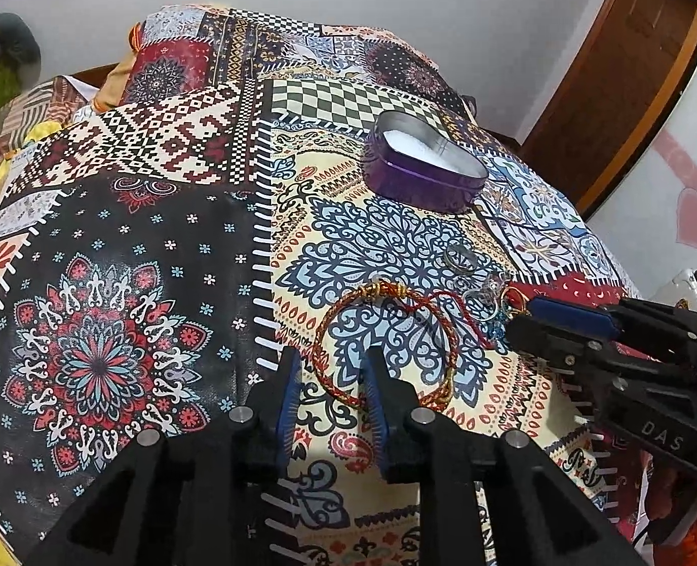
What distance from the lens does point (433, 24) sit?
1.121m

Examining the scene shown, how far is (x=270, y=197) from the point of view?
18.9cm

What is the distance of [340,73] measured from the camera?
0.535 meters

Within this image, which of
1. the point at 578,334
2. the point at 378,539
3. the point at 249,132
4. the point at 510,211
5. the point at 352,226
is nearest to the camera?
the point at 378,539

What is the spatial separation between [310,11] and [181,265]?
1464 millimetres

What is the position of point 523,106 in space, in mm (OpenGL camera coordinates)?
(1242, 1223, -1670)

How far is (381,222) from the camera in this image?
183 millimetres

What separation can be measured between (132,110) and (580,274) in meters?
0.402

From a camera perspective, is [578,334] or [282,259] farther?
[282,259]

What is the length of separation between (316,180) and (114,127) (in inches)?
7.36

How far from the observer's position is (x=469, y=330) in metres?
0.145

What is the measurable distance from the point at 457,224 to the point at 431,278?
0.074 m

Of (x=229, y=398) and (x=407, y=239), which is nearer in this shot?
(x=229, y=398)

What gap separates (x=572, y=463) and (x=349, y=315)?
0.126 meters

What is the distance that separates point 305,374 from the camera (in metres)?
0.117

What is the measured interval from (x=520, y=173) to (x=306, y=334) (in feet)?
1.132

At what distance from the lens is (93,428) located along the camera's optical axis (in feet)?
0.281

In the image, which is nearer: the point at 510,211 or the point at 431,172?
the point at 431,172

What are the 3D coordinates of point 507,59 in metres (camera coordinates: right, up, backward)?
(0.977, 1.333, -1.334)

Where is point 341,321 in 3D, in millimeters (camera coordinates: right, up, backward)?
(-3, -17, -133)

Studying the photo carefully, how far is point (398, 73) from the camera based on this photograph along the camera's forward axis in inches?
23.69

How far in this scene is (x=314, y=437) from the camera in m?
0.102

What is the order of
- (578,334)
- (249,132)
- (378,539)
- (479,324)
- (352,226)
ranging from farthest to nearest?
(249,132)
(352,226)
(479,324)
(578,334)
(378,539)
